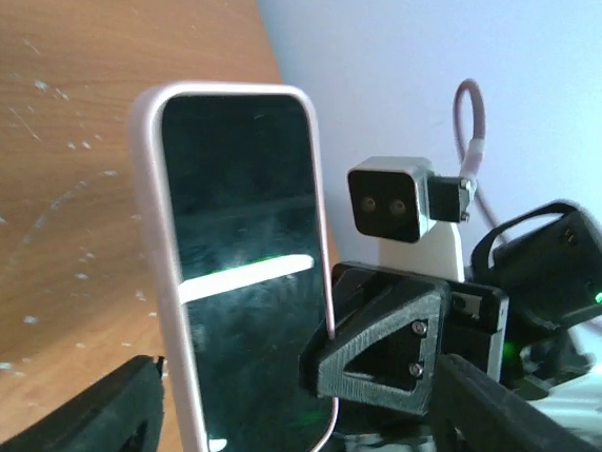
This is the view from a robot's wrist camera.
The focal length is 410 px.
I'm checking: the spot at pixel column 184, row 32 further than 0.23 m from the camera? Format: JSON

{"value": true}

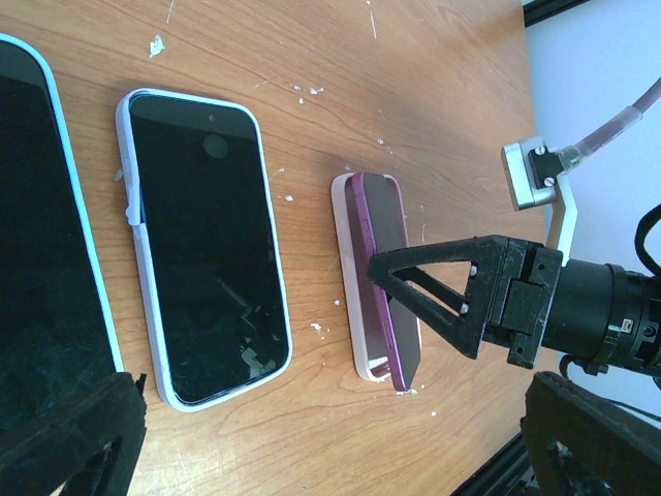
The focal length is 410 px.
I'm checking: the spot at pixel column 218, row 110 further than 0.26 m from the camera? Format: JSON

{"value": false}

